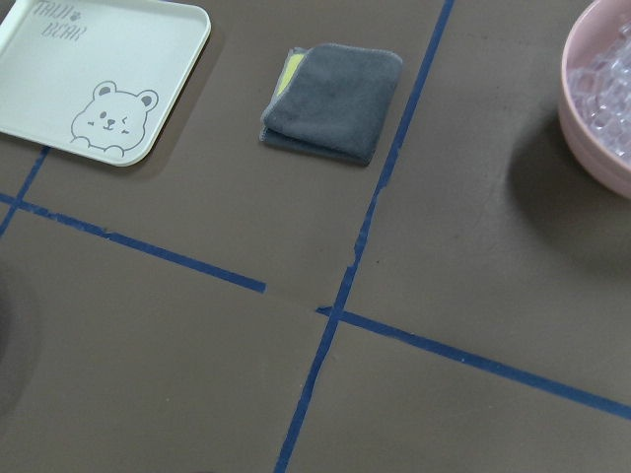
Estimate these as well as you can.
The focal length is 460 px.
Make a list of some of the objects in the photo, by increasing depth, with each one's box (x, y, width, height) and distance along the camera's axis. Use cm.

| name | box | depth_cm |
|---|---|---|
| pink bowl | [559, 0, 72, 199] | 36.4 |
| gray folded cloth | [260, 44, 142, 122] | 46.4 |
| white bear tray | [0, 0, 211, 166] | 55.4 |

